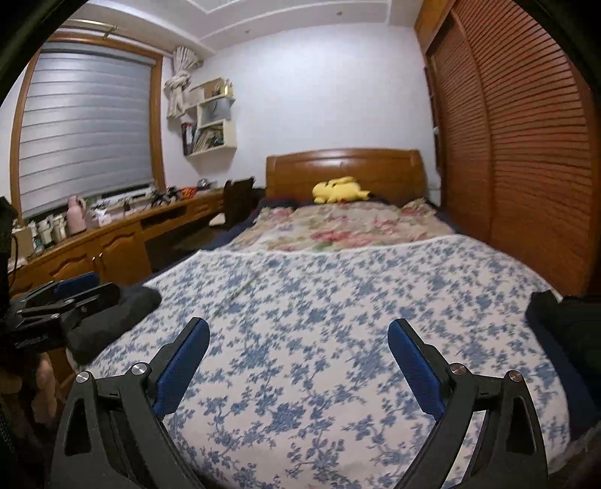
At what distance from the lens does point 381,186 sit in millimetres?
1844

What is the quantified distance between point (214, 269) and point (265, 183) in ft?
4.936

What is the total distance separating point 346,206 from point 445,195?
2.599ft

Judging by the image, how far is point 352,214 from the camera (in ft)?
5.168

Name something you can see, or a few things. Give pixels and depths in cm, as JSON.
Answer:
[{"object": "sheet", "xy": [319, 301], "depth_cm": 60.3}]

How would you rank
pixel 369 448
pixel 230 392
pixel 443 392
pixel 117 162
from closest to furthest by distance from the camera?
pixel 443 392 → pixel 369 448 → pixel 230 392 → pixel 117 162

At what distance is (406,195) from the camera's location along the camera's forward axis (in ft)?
5.925

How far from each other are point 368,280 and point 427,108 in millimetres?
1943

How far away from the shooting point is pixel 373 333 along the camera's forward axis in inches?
17.71

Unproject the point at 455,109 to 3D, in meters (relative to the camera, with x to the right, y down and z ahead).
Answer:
(1.019, -0.932, 1.016)

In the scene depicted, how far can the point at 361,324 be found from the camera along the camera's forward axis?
49.0 cm

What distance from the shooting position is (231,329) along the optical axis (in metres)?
0.506

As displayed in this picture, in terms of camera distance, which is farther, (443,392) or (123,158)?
(123,158)

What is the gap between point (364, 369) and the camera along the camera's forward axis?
35.6 cm

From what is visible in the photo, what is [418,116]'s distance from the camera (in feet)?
5.384

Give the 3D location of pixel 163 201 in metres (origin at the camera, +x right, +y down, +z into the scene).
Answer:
(-1.102, -0.430, 1.648)

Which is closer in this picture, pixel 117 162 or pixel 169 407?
pixel 169 407

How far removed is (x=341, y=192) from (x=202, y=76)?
2106 mm
